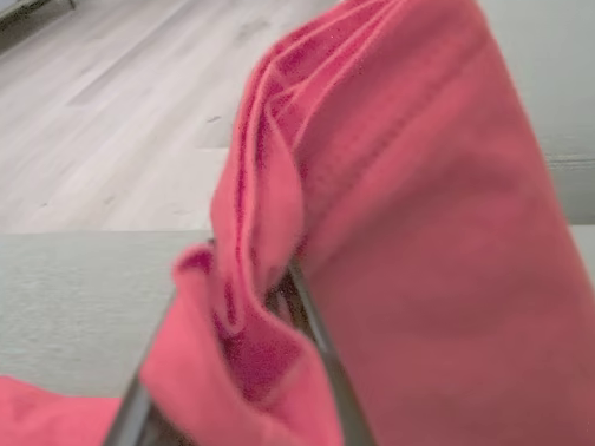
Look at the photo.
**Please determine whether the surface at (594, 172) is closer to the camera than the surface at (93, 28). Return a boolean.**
true

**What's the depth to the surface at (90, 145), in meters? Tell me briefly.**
Depth: 1.430 m.

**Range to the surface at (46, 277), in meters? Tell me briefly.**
Looks like 0.369 m.

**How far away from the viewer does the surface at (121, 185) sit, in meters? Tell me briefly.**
It's 1.231 m away.

